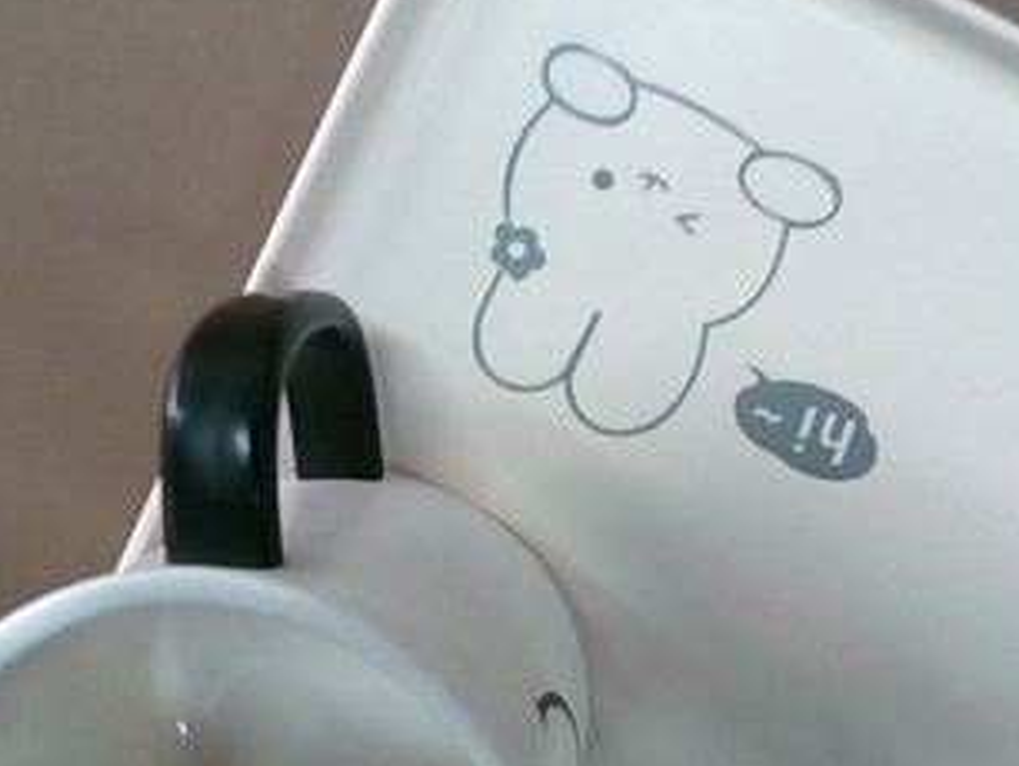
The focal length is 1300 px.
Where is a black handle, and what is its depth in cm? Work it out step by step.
Position in the image: (261, 348)
Edge pixels: (271, 298), (271, 567)
Size in pixels = 567 − 298 = 269 px
Physical size ≈ 4.0 cm
Distance = focal length × physical size ÷ size in pixels = 1300 × 4.0 ÷ 269 = 19.3 cm
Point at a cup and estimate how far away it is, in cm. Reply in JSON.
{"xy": [344, 714], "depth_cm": 24.5}
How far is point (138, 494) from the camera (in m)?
0.252
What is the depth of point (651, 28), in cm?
23.3
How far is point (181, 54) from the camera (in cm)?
24.0
